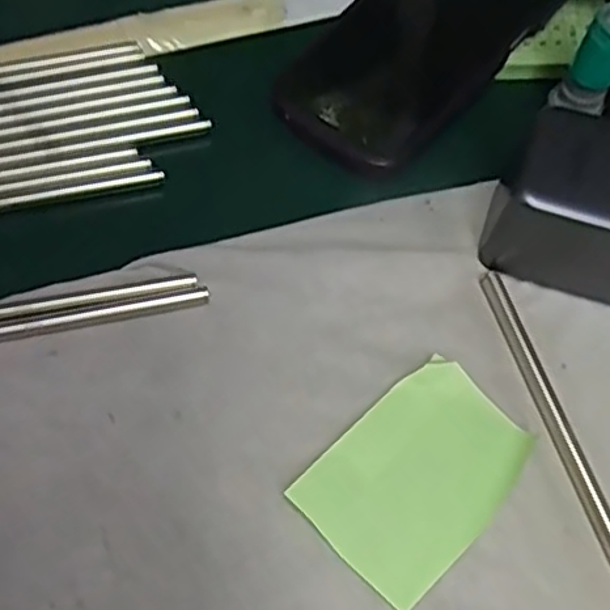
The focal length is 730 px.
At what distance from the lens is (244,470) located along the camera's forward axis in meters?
0.286

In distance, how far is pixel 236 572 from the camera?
0.269 m

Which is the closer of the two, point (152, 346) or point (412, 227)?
point (152, 346)

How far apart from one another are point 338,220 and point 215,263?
6.1 cm

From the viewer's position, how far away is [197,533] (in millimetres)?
272

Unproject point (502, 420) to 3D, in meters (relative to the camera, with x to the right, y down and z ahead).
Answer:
(0.079, 0.049, 0.309)

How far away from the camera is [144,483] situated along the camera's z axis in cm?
28.1

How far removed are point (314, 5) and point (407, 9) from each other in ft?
0.881

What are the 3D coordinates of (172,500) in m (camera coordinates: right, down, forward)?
(-0.052, 0.078, 0.278)

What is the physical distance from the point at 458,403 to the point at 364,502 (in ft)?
0.193

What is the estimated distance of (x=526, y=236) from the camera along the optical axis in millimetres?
338

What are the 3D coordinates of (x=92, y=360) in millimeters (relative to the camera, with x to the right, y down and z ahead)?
(-93, 24, 310)

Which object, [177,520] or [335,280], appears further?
[335,280]

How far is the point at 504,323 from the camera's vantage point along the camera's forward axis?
33.6cm

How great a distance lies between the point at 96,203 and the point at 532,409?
226mm

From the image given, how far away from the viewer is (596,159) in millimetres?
325

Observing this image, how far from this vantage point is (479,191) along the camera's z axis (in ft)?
1.239

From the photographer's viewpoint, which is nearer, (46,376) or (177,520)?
(177,520)

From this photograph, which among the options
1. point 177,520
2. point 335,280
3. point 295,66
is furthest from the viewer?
point 295,66

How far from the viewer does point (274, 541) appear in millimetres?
276

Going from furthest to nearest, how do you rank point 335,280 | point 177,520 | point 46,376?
point 335,280, point 46,376, point 177,520

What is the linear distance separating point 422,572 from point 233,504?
7.6cm

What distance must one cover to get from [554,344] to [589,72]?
125 mm
